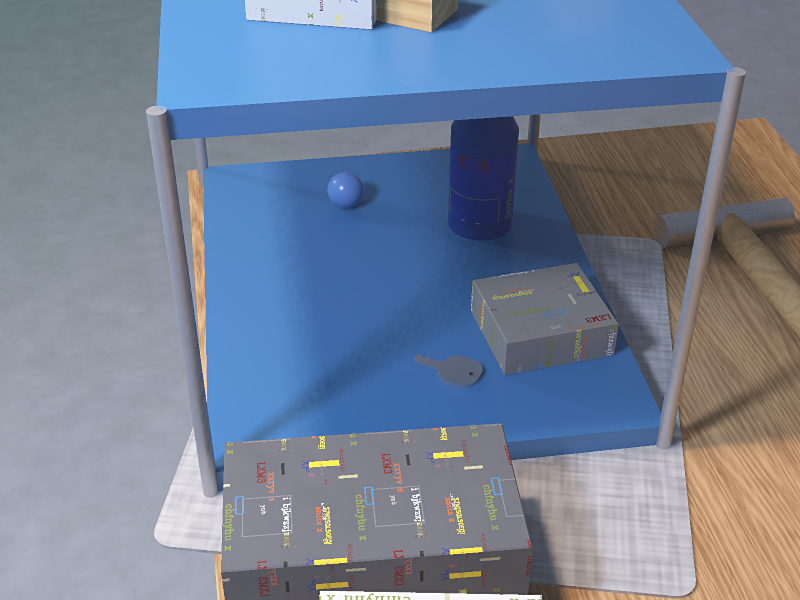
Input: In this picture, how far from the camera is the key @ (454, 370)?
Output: approximately 30.2 inches
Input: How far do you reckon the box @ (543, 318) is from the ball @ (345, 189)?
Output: approximately 8.7 inches
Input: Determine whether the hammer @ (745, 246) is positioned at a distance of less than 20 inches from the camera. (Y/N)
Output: N
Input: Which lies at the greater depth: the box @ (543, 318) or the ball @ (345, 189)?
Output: the ball
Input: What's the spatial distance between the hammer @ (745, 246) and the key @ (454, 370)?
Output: approximately 10.6 inches
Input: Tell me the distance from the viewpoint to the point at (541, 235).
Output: approximately 35.4 inches
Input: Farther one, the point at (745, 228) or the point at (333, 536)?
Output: the point at (745, 228)
